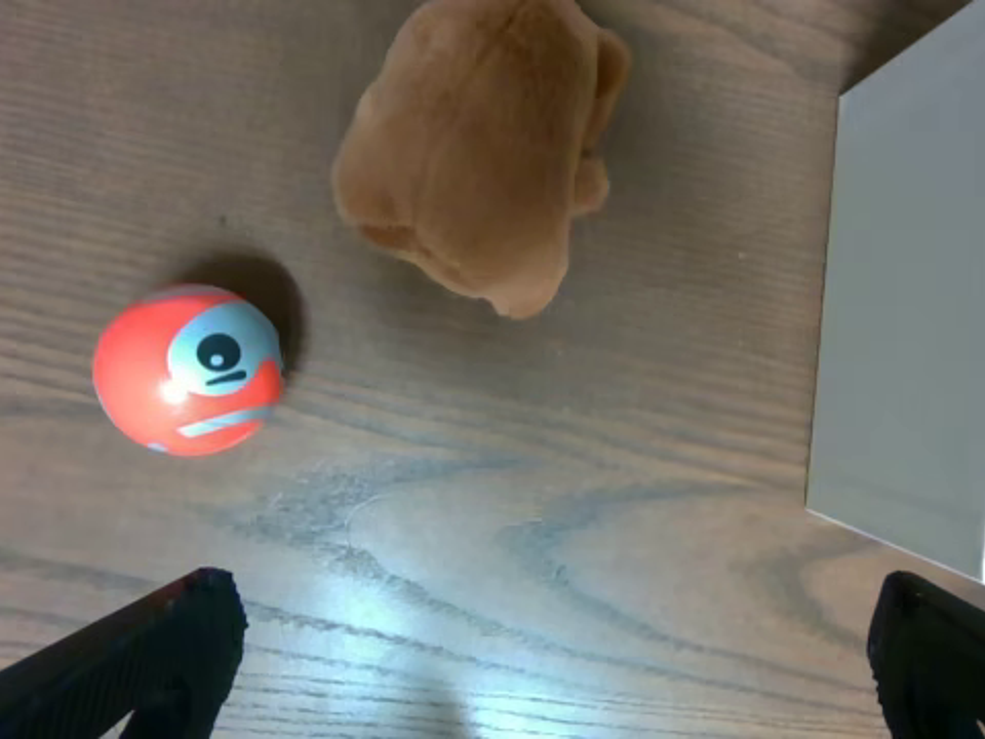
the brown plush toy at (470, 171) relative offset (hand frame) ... 2 centimetres to the left, 4 centimetres up and 14 centimetres forward
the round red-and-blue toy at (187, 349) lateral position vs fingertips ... 11 centimetres to the left
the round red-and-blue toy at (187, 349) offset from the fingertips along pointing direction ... 12 centimetres
